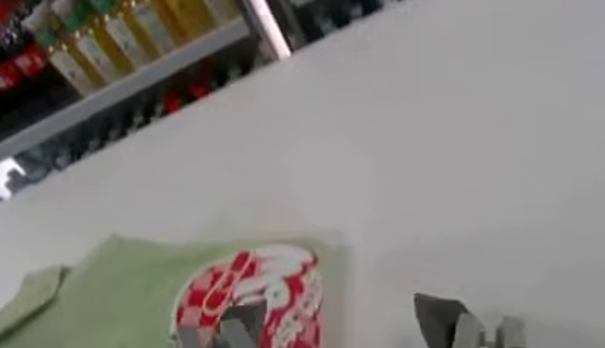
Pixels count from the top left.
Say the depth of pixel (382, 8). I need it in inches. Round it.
44 inches
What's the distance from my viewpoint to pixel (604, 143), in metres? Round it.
0.28 metres
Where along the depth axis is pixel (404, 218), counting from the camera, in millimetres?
307 millimetres
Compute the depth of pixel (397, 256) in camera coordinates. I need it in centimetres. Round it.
29 centimetres
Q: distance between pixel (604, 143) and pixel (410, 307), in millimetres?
152 millimetres
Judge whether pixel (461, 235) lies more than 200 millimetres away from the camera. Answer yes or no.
yes
